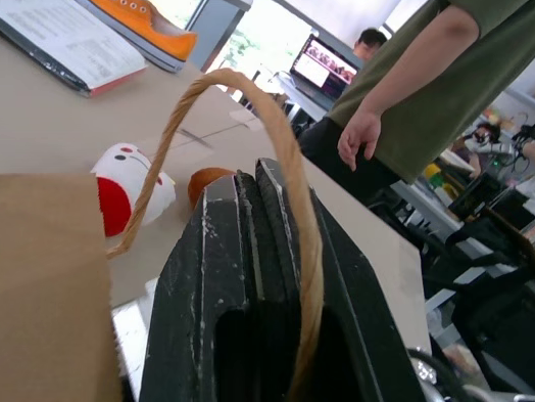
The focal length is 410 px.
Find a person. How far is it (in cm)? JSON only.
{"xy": [437, 64], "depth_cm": 85.1}
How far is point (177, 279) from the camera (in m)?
0.062
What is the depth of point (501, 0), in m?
0.818
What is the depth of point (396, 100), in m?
0.882
